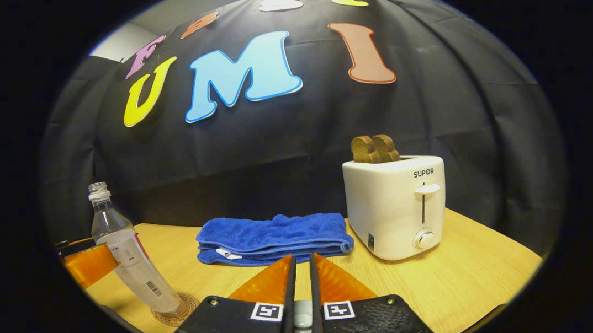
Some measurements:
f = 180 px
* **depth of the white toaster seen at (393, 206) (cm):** 19
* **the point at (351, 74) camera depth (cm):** 41
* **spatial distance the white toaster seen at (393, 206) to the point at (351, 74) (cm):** 41
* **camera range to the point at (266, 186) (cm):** 42
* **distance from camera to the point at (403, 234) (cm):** 18
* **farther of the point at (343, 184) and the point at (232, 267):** point at (343, 184)
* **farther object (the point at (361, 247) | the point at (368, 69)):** point at (368, 69)
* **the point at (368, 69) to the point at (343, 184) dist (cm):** 38
